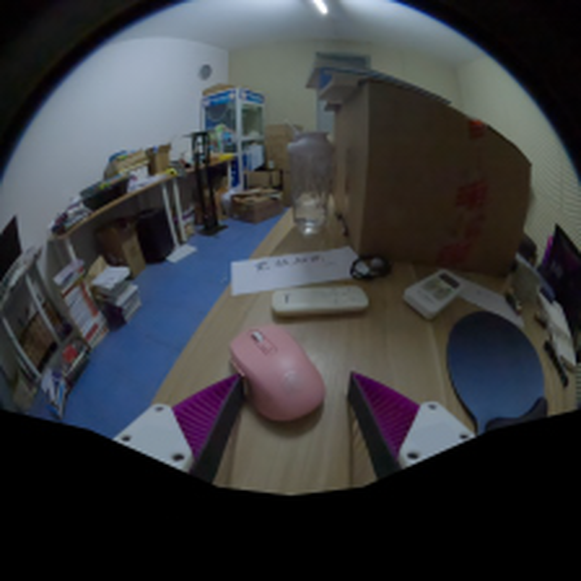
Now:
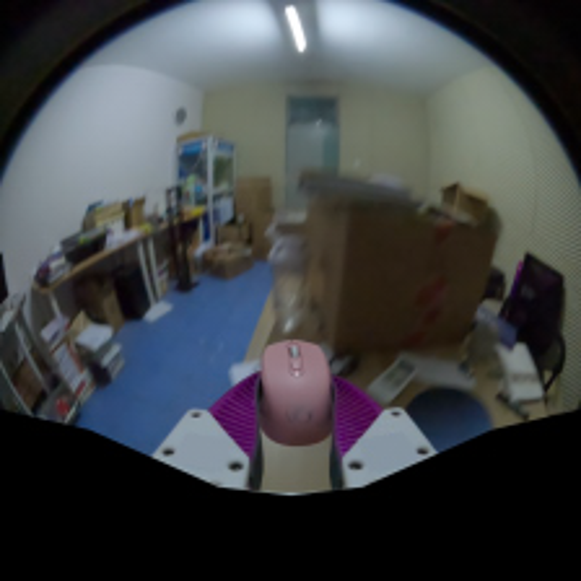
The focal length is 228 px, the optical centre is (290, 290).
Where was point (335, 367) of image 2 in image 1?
[360, 268]
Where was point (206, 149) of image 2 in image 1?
[234, 99]
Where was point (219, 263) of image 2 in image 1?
[247, 205]
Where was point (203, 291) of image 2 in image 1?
[230, 234]
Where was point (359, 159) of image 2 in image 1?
hidden
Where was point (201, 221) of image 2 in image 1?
[229, 167]
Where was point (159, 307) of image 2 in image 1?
[183, 249]
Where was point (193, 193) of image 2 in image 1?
[221, 140]
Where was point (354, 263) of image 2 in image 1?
[381, 136]
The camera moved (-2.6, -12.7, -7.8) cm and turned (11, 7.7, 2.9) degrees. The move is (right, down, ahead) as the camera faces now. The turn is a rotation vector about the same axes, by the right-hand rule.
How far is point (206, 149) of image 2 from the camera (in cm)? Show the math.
Match in image 1: (234, 99)
Lens distortion: too large to triangulate
Depth ≈ 259.7 cm
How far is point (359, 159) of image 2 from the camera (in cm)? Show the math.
Match in image 1: hidden, so can't triangulate
Depth ≈ 316.0 cm
